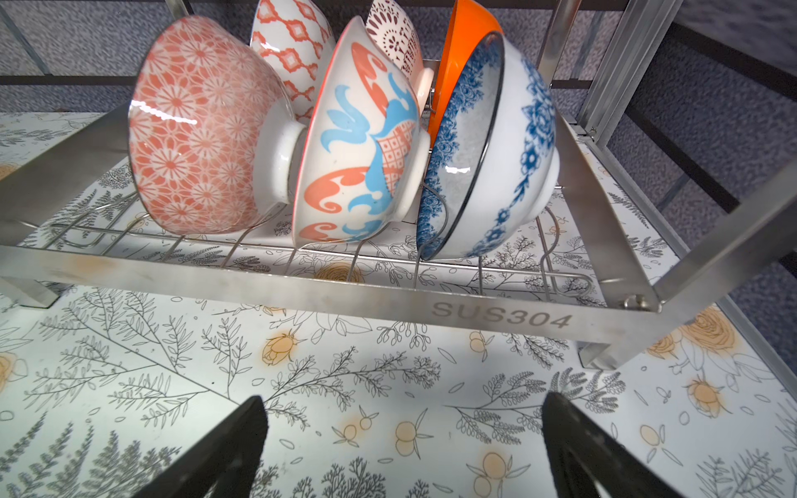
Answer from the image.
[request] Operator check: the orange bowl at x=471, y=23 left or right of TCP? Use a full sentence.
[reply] The orange bowl at x=471, y=23 lies to the gripper's right.
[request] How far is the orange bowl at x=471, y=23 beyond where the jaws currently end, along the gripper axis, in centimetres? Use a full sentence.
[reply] The approach depth from the fingertips to the orange bowl at x=471, y=23 is about 18.4 cm.
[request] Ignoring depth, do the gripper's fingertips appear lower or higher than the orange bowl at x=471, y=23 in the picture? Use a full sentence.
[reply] In the picture, the gripper's fingertips appear lower than the orange bowl at x=471, y=23.
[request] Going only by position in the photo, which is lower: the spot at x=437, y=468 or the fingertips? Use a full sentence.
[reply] The spot at x=437, y=468 is lower in the photo.
